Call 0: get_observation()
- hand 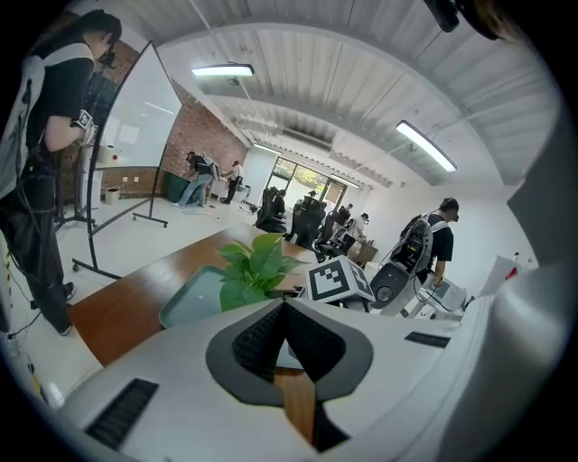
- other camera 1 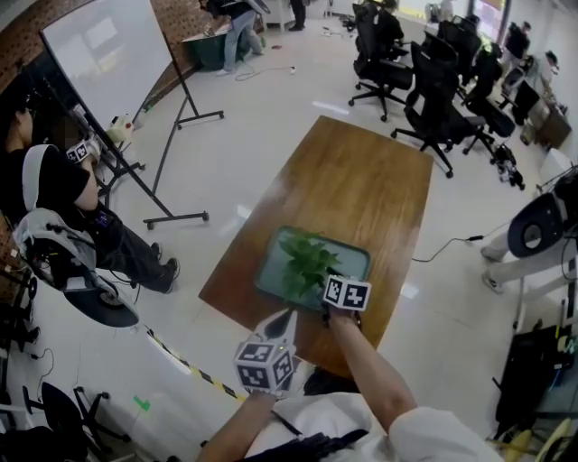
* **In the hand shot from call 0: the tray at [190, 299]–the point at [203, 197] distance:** 3.6 m
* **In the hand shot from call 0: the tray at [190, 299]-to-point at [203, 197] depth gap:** 2.9 m
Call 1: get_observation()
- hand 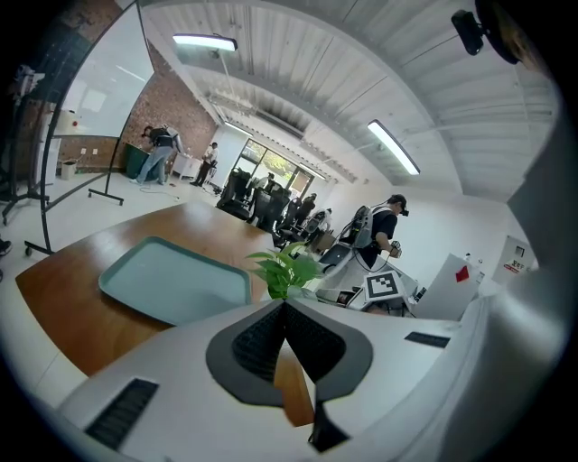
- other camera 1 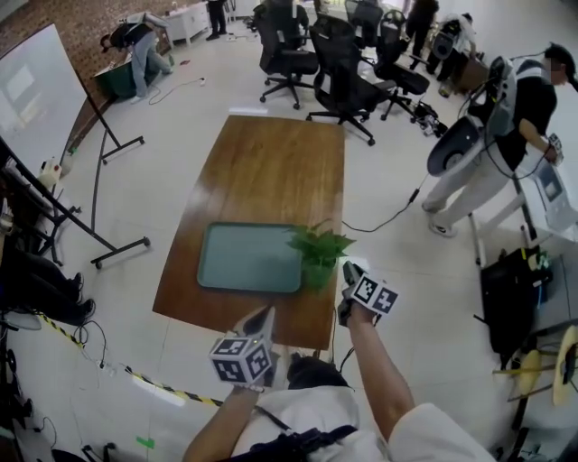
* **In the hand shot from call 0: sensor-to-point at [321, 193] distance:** 4.8 m
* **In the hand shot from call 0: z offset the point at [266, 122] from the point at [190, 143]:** 0.7 m
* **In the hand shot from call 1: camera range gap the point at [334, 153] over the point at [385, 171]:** 0.8 m
